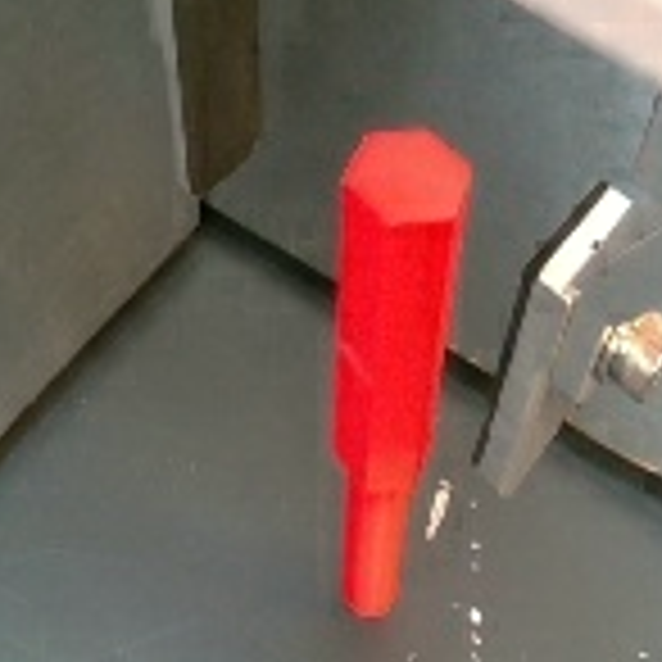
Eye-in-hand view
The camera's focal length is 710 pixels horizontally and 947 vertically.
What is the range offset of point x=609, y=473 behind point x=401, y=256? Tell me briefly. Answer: Looks like 97 mm.
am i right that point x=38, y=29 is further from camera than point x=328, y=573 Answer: Yep.
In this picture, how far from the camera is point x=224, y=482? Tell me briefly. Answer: 211 mm.
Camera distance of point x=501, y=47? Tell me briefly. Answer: I'd estimate 235 mm.
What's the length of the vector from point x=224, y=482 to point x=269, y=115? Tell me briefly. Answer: ~107 mm
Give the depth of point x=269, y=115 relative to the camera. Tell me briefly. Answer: Its depth is about 264 mm.
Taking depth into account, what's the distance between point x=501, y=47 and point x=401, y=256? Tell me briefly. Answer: About 134 mm.
